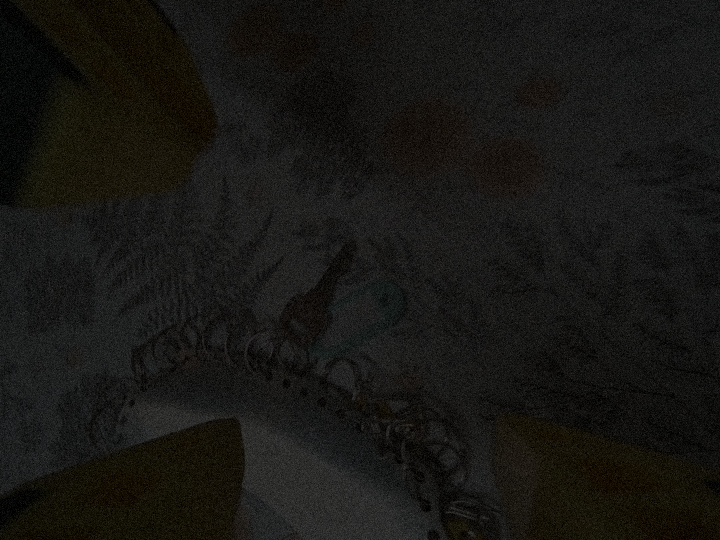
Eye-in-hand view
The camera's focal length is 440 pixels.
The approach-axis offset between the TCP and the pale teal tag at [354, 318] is 9.6 cm.
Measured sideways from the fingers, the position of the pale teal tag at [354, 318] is 0.4 cm left.
